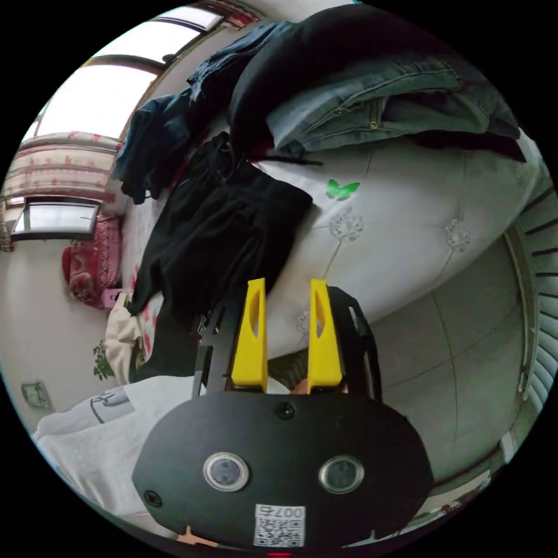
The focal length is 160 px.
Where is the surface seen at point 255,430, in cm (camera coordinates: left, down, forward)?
(0.8, 4.5, 3.9)

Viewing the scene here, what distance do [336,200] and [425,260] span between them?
106 millimetres

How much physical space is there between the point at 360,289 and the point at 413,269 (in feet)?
0.183

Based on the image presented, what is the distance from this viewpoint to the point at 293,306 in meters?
0.183

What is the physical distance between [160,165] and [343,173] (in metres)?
0.541

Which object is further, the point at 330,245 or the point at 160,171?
the point at 160,171

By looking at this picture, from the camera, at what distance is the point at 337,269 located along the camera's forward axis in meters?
0.154

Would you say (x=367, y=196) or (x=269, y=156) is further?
(x=269, y=156)

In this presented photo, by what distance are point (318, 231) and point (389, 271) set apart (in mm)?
81

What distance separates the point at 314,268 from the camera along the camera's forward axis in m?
0.167

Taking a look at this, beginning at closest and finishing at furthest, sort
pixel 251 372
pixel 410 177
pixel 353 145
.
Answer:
pixel 251 372 < pixel 410 177 < pixel 353 145

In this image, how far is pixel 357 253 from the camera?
143mm

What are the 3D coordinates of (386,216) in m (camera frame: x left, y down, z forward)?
(-0.099, -0.065, 0.126)

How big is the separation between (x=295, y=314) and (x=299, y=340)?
35 mm

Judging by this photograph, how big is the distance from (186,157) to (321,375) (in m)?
0.619

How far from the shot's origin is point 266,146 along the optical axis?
0.663ft

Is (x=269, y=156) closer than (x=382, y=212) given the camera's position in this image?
No

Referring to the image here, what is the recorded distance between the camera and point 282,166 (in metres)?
0.189

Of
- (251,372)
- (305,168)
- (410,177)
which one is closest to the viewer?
(251,372)

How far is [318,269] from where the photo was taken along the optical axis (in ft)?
0.542

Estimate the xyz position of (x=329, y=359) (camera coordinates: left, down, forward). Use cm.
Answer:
(-2.1, 3.2, 6.6)

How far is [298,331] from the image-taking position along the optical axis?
18.6cm

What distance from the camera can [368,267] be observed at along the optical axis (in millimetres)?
140
